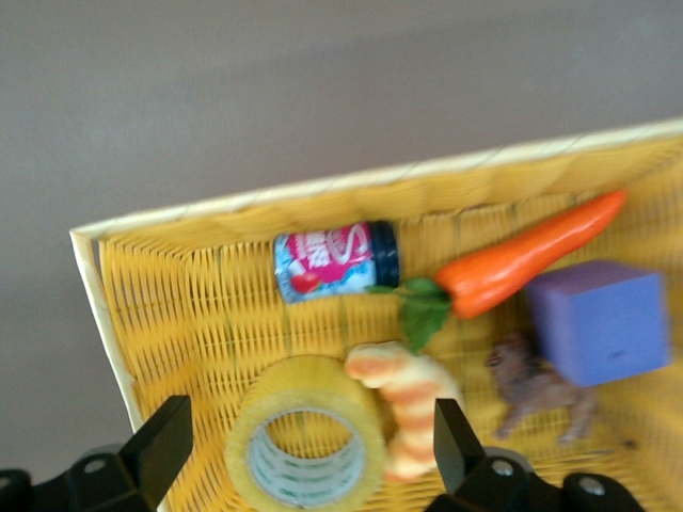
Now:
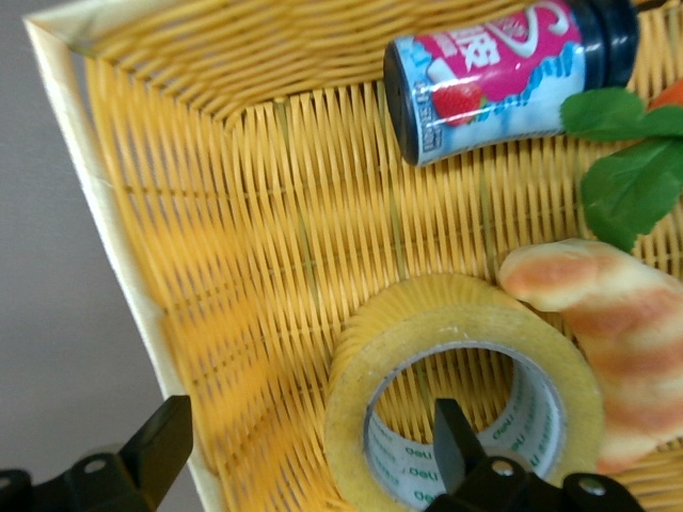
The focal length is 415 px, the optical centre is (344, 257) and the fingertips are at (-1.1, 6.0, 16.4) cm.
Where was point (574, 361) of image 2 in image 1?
[367, 422]
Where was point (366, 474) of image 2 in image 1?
[248, 477]
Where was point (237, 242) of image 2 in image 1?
[185, 327]
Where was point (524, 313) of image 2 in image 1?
[343, 394]
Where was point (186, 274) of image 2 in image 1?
[150, 353]
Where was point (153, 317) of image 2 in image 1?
[128, 382]
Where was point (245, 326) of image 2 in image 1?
[187, 379]
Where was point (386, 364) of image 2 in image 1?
[261, 417]
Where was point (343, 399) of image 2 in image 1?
[237, 434]
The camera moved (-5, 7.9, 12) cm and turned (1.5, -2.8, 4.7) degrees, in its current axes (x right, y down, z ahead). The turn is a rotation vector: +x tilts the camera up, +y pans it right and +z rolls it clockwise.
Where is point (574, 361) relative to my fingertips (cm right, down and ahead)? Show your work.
Same point in image 1: (367, 422)
Lens distortion: small
With the camera's turn undone = (367, 422) rotated by (-1.5, 2.8, -4.7) degrees = (402, 432)
Shift in x = 402 - 574 = -172 px
Pixels from centre = 402 - 344 = 58 px
Depth = (focal length · move right - pixels from centre · move ahead) / shift = (415 · (-5) - 58 · 12) / (-172) = (-2075 - 696) / (-172) = -2771 / (-172) = 16.1 cm
Right of the camera = (x - centre x) · depth / focal length = (574 - 344) · 16.1 / 415 = 8.9 cm
Down from the camera = (y - centre y) · depth / focal length = (361 - 257) · 16.1 / 415 = 4.0 cm
From the fingertips = (right, down, depth) - fingertips = (8.9, 4.0, 16.1) - (-1.1, 6.0, 16.4) = (10.0, -2.0, -0.3) cm
Would closing now pinch that exact spot? no
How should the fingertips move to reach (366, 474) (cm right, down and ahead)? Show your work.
Same point in image 1: (248, 477)
Lens distortion: small
With the camera's turn undone = (248, 477) rotated by (-1.5, 2.8, -4.7) degrees = (287, 495)
Shift in x = 287 - 366 = -79 px
Pixels from centre = 287 - 344 = -57 px
Depth = (focal length · move right - pixels from centre · move ahead) / shift = (415 · (-5) - (-57) · 12) / (-79) = (-2075 - (-684)) / (-79) = -1391 / (-79) = 17.6 cm
Right of the camera = (x - centre x) · depth / focal length = (366 - 344) · 17.6 / 415 = 0.9 cm
Down from the camera = (y - centre y) · depth / focal length = (474 - 257) · 17.6 / 415 = 9.2 cm
From the fingertips = (right, down, depth) - fingertips = (0.9, 9.2, 17.6) - (-1.1, 6.0, 16.4) = (2.0, 3.2, 1.2) cm
Would closing now pinch that exact spot? no
